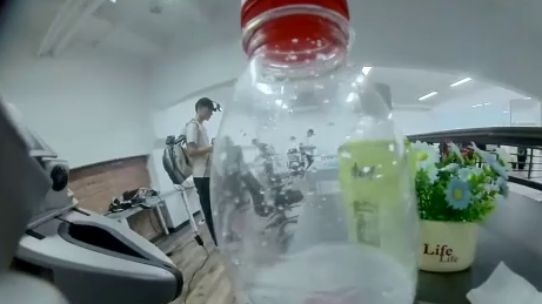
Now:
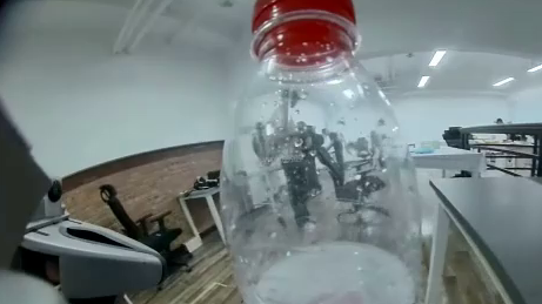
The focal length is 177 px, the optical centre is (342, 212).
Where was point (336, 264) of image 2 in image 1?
moved
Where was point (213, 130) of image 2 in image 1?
[133, 145]
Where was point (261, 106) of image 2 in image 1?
moved
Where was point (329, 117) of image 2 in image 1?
moved
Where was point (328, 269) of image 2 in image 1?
moved
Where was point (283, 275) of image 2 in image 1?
moved
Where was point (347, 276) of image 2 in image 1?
moved
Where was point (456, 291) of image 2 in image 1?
hidden
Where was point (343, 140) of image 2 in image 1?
moved
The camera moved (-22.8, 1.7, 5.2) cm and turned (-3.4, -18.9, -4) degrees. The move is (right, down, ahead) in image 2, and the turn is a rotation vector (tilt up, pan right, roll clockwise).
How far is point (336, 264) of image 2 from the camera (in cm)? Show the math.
In image 1: it moved, so can't triangulate
Estimated depth ≈ 6.0 cm
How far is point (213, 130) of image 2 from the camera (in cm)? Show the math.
In image 1: (133, 145)
Lens distortion: too large to triangulate
Estimated depth ≈ 222.7 cm
